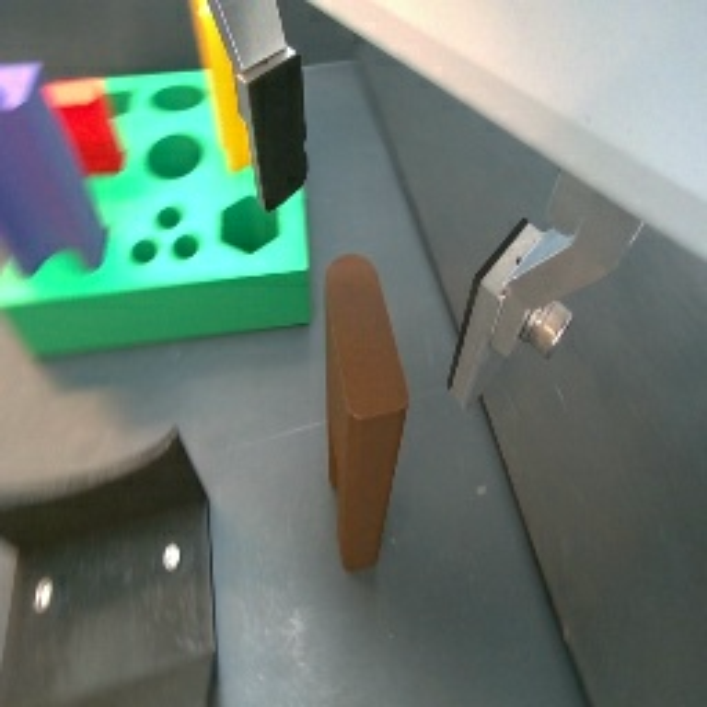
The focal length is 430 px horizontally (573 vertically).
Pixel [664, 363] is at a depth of 245 mm.
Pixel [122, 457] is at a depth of 311 mm.
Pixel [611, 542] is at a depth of 247 mm.
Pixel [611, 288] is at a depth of 274 mm.
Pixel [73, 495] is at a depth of 244 mm.
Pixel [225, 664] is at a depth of 254 mm.
